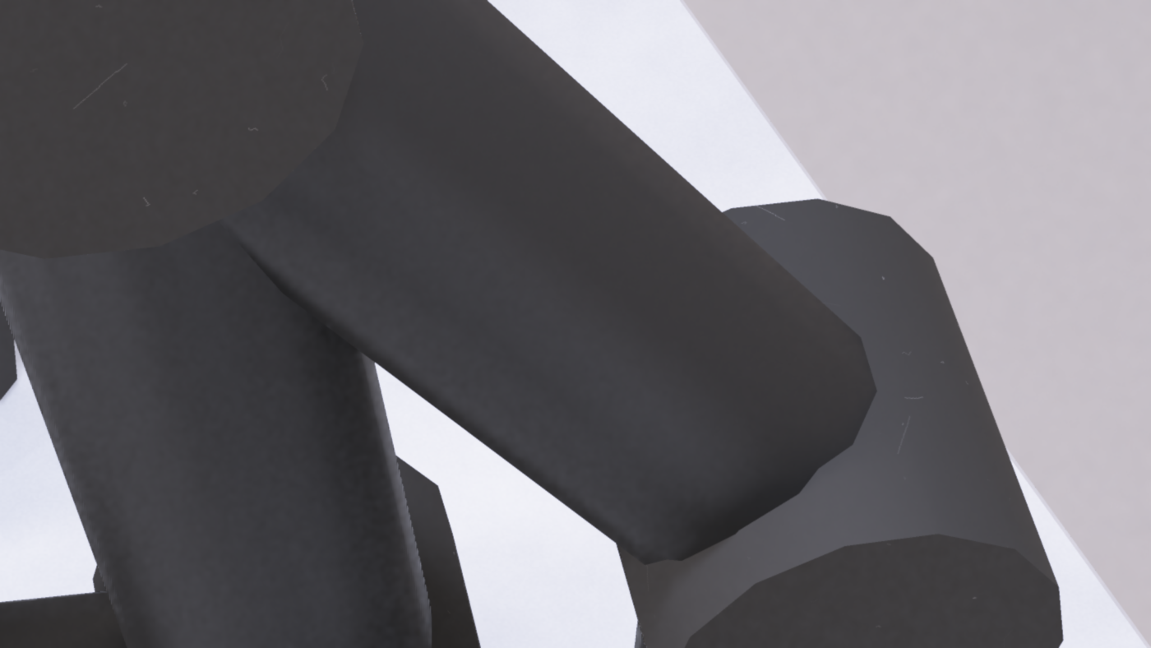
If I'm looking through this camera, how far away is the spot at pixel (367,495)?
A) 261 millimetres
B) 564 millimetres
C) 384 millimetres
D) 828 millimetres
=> B
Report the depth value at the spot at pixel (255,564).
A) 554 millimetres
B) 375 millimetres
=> A
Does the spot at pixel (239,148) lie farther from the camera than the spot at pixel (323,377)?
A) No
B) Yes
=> A
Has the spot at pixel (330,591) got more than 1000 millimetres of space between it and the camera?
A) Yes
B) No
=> B
